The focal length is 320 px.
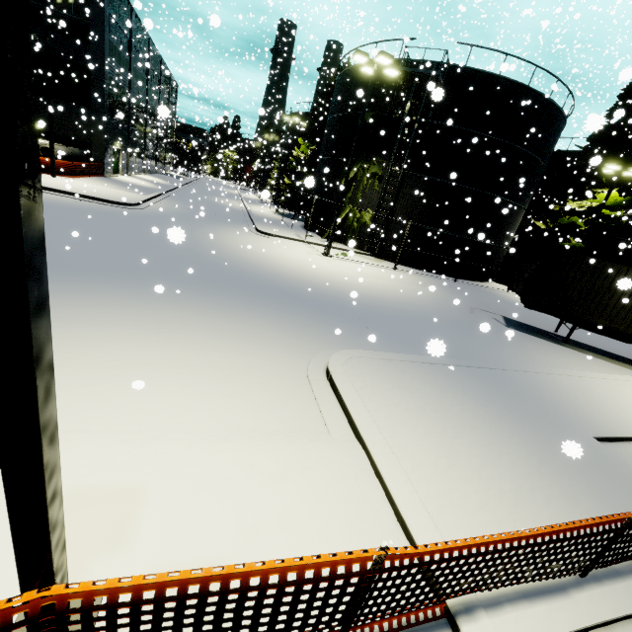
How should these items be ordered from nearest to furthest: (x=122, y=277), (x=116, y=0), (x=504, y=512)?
(x=504, y=512) → (x=122, y=277) → (x=116, y=0)

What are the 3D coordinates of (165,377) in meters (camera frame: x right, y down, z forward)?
(-2.58, 1.06, 5.42)

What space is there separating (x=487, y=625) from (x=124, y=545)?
3.42 metres

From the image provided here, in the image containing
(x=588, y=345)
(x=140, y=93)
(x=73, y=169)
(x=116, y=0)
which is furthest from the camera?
(x=140, y=93)

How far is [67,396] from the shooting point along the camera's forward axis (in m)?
4.55

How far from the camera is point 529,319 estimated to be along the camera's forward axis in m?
17.2

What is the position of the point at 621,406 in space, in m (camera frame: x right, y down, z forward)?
(8.20, 2.42, 8.48)

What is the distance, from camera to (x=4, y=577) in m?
2.54

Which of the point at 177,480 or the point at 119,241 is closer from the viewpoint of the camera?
the point at 177,480

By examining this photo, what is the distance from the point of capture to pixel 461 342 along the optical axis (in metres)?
11.0

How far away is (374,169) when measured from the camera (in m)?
21.8

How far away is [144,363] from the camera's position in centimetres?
563

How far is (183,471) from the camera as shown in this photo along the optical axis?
12.3 ft

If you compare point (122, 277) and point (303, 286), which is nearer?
point (122, 277)

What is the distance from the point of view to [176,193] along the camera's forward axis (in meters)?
31.8

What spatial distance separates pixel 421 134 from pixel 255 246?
13.2m

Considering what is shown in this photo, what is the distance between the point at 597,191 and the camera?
2416 centimetres

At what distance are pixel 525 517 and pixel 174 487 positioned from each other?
4483mm

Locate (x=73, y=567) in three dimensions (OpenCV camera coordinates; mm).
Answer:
(-2069, 2145, 2697)

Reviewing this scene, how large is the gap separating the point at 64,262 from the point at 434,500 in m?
10.7

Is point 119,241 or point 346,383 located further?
point 119,241

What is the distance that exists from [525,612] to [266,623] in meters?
2.66

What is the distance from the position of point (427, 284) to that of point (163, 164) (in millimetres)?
55429
